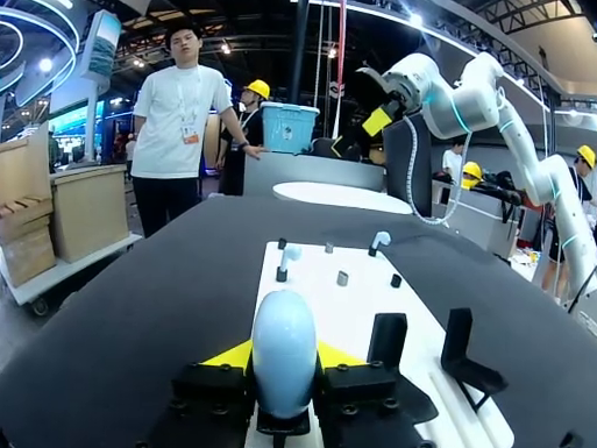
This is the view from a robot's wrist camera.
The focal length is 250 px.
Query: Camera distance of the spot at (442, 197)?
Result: Approx. 242.0 cm.
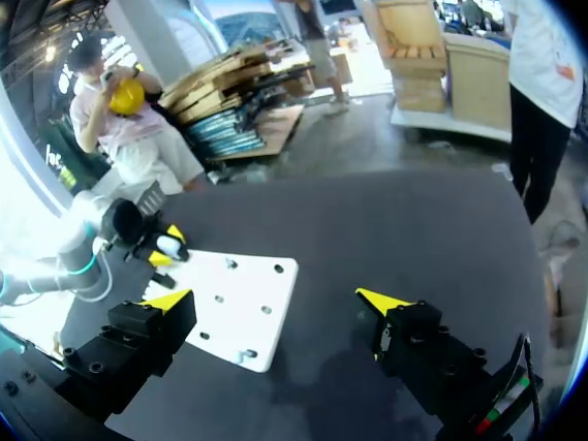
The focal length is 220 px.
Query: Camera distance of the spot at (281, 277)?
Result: Approx. 28.8 cm.
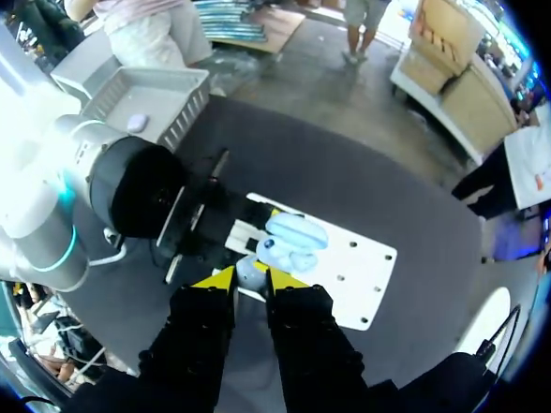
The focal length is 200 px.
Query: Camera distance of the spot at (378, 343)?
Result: Approx. 28.3 cm.
